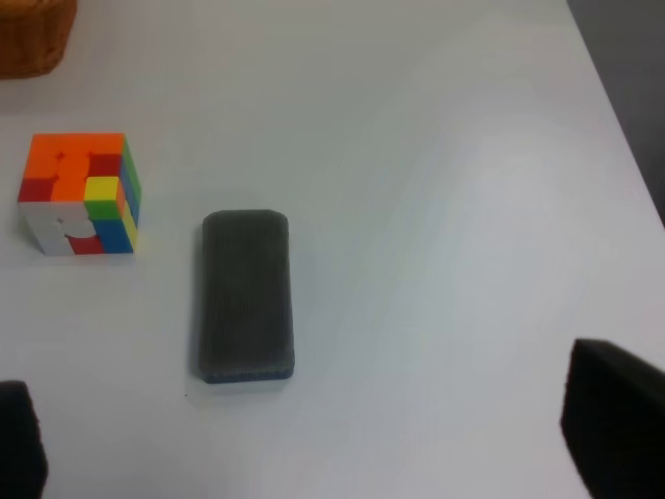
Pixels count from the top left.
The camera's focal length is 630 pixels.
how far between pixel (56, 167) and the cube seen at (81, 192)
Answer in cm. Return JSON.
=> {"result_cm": 2.7}
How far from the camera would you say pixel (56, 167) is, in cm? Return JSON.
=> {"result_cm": 39.2}
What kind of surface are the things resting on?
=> They are on a smooth, pale, flat surface that looks like a tabletop.
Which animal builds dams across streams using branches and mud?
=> The beaver
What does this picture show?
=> It shows a robot gripper's view of a pale surface holding a multicoloured puzzle cube, a dark rectangular block and part of a brown object.
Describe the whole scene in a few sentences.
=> A colourful puzzle cube and a dark, flat rectangular block sit on a pale surface, with part of a brown object showing in the top left corner. Dark gripper fingers come into view at the lower left and lower right. The right side of the surface is mostly empty, with a darker area beyond its edge.
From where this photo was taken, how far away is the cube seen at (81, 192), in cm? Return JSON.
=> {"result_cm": 38.3}
